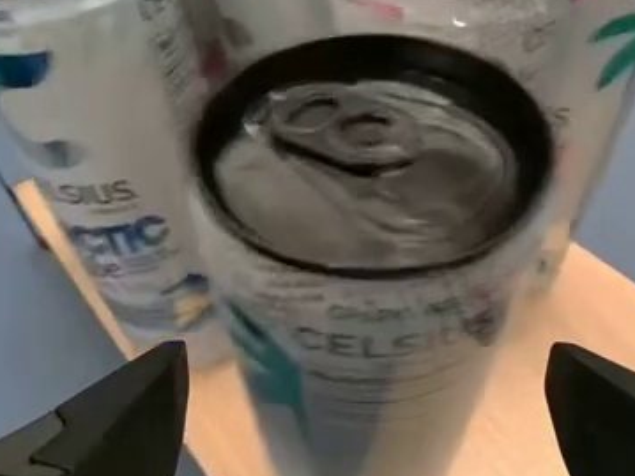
deeper object, the surface at (46, 76) vs the surface at (441, 197) - the surface at (46, 76)
proximity winner the surface at (351, 223) vs the surface at (92, 314) - the surface at (351, 223)
measured distance the surface at (379, 464) to the surface at (441, 197) - 62 millimeters
